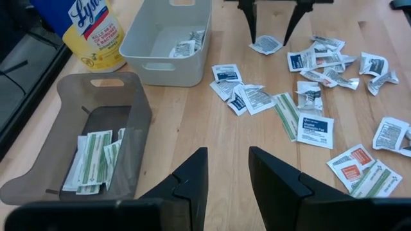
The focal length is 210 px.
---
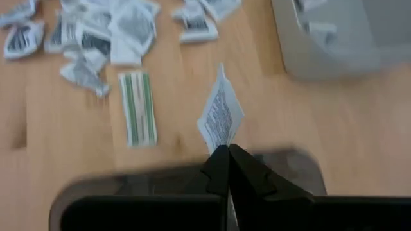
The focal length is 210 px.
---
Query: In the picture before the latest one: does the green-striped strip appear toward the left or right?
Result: right
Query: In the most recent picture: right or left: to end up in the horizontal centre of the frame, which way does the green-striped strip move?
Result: right
